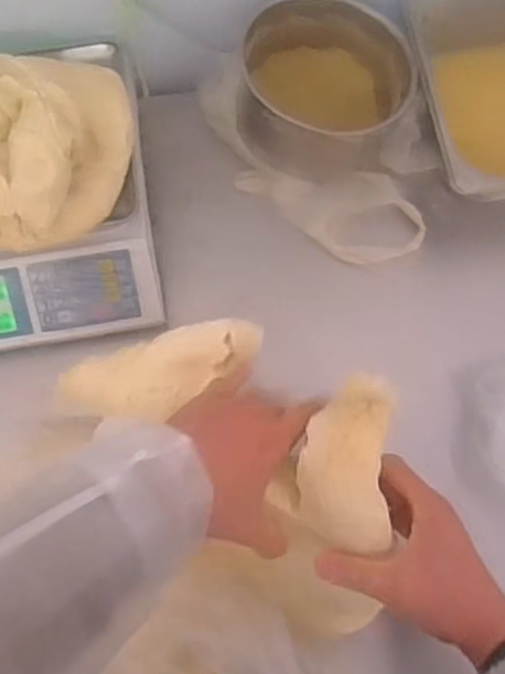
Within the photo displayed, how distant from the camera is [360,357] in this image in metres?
0.805

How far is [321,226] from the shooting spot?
0.792 metres

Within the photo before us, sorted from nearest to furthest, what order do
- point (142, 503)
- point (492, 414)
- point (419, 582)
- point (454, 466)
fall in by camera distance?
point (142, 503)
point (419, 582)
point (492, 414)
point (454, 466)

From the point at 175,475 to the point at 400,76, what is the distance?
0.533 meters

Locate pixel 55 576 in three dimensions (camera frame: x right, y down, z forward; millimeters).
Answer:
(-108, 129, 400)

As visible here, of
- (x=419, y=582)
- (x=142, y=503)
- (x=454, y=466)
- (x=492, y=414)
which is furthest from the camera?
(x=454, y=466)

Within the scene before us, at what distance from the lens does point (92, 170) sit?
2.192ft

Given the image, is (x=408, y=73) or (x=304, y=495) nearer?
(x=304, y=495)

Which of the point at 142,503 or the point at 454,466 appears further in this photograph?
the point at 454,466

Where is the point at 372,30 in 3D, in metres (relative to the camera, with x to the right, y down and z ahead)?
(0.136, -0.347, 0.746)

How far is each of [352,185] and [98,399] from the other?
38.4cm

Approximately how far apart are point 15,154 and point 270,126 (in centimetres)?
27.1

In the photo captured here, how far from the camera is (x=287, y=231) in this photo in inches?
31.58

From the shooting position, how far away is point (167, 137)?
85.1 cm

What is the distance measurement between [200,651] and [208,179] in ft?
1.668

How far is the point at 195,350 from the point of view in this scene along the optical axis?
1.958 ft

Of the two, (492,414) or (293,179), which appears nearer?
(492,414)

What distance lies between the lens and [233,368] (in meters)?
0.613

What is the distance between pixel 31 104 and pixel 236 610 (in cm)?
48.2

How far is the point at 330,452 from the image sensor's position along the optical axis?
0.529 meters

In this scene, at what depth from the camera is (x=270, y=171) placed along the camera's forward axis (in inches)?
31.42

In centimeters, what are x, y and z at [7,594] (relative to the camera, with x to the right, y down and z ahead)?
(-12.5, 12.9, 37.5)

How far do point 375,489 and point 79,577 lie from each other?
0.743 ft
